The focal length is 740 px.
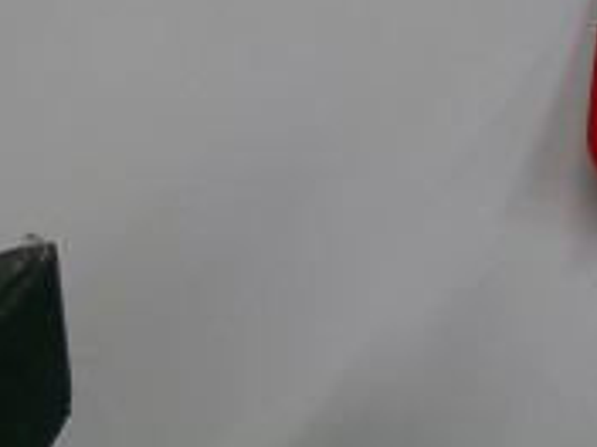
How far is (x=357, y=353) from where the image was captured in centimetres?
15.9

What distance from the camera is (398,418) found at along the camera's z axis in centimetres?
14.9

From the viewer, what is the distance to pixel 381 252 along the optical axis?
0.570ft

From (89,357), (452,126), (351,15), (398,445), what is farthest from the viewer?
(351,15)

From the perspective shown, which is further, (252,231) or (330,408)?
(252,231)

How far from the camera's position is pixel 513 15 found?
0.218m

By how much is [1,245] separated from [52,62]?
0.229ft

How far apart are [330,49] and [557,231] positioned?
3.46 inches

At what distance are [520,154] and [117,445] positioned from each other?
0.118m

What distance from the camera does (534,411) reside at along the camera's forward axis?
146mm

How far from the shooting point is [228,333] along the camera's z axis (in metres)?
0.166

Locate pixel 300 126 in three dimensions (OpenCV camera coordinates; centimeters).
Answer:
(0.0, -2.6, 20.1)

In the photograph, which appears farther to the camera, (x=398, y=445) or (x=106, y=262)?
(x=106, y=262)

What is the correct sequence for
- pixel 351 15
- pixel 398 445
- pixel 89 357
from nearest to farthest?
1. pixel 398 445
2. pixel 89 357
3. pixel 351 15

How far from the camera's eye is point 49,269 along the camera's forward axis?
90mm

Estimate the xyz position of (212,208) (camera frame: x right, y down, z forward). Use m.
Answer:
(-0.022, -0.004, 0.188)

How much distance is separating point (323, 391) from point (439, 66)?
0.102 metres

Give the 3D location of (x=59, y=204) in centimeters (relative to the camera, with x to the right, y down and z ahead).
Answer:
(-6.4, -0.5, 19.6)

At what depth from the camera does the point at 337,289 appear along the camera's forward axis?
16.9 centimetres

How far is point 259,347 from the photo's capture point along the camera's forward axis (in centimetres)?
16.3

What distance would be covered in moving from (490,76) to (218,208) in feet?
0.274

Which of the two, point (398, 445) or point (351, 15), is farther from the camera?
point (351, 15)
